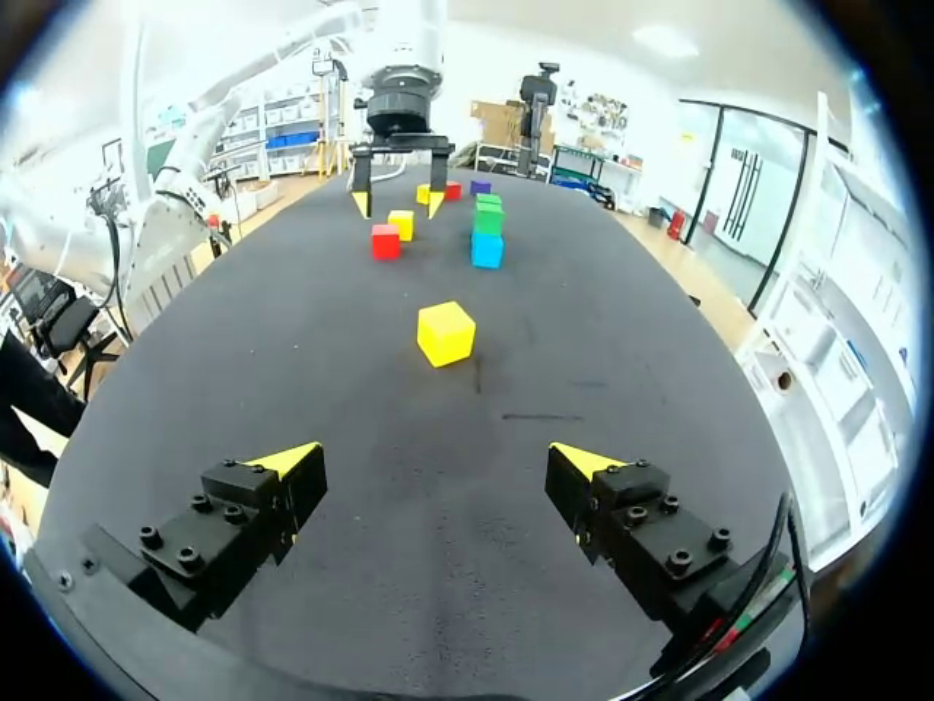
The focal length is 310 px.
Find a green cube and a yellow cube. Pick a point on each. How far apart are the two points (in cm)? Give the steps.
Green cube: at (488, 218), depth ≈ 31.7 cm
Yellow cube: at (445, 327), depth ≈ 20.4 cm
Offset in the image plane ≈ 13.3 cm
Depth offset = 31.7 - 20.4 = 11.3 cm
Distance = sqrt(offset in the image plane^2 + depth offset^2) = sqrt(13.3^2 + 11.3^2) = 17.5 cm
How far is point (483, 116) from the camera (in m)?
3.182
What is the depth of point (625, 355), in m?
0.240
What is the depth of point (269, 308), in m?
0.251
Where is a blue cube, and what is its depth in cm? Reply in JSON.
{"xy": [488, 249], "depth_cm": 32.2}
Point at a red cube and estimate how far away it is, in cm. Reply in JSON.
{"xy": [387, 247], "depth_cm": 32.5}
